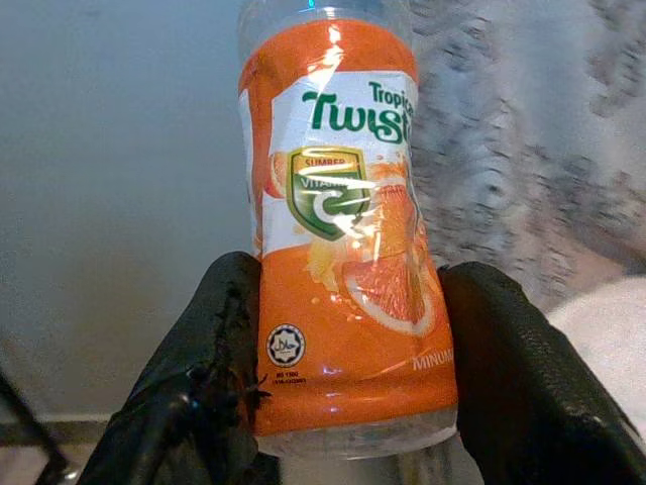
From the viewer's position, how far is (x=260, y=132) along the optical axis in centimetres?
9.7

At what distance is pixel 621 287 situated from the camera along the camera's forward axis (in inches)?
16.34

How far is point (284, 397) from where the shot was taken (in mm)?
73

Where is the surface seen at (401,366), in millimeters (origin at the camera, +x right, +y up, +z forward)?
(14, -23, 74)

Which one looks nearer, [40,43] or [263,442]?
[263,442]

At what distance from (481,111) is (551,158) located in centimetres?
9.3

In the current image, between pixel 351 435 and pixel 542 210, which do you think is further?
pixel 542 210

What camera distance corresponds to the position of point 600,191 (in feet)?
1.31

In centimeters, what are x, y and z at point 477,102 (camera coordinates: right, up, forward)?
(13.0, 11.8, 34.8)

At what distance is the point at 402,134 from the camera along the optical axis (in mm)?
94

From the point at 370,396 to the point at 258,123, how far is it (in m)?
0.07

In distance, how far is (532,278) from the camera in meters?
0.39

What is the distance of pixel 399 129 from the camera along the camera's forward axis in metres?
0.09

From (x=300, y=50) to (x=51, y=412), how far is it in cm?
107.4

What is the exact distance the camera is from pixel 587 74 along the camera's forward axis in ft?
1.16

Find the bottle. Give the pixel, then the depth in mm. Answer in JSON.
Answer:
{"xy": [343, 253], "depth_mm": 82}

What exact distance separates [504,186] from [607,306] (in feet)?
0.54

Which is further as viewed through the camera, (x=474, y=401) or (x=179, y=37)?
(x=179, y=37)
